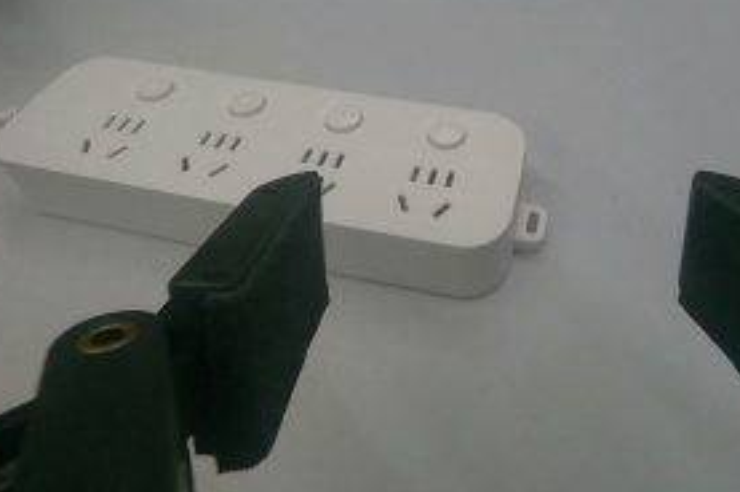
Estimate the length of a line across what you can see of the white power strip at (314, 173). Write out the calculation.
True span: about 21.6 cm
Edge pixels: (21, 115), (545, 220)
Apparent span = sqrt((545 - 21)^2 + (220 - 115)^2) = 534 px
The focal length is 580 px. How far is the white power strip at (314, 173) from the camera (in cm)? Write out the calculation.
Distance = focal length * true span / apparent span = 580 * 21.6 / 534 = 23.5 cm
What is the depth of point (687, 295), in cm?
9.9
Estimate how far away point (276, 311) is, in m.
0.075
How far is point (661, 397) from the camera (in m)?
0.188
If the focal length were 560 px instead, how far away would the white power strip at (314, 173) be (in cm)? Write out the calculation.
Distance = focal length * true span / apparent span = 560 * 21.6 / 534 = 22.7 cm
